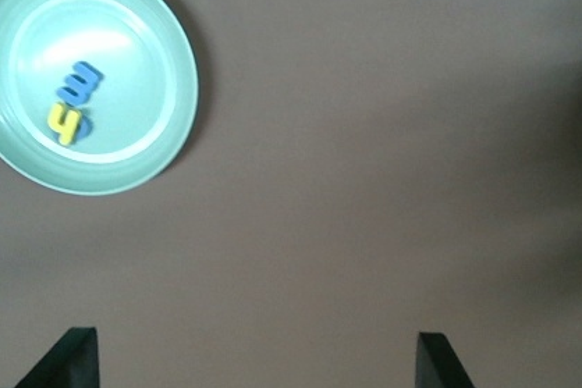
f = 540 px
Q: How much approach distance remains between the fingertips and the green plate @ (164, 114)?
A: Roughly 31.3 cm.
Q: How far do the fingertips need to slide left or right to match up with the green plate @ (164, 114)?
A: I'd say 10.1 cm to the left.
Q: If I want the jaws centered on the green plate @ (164, 114) vertically in the wrist view, how far up or down do I go?
A: A correction of 7.0 cm up.
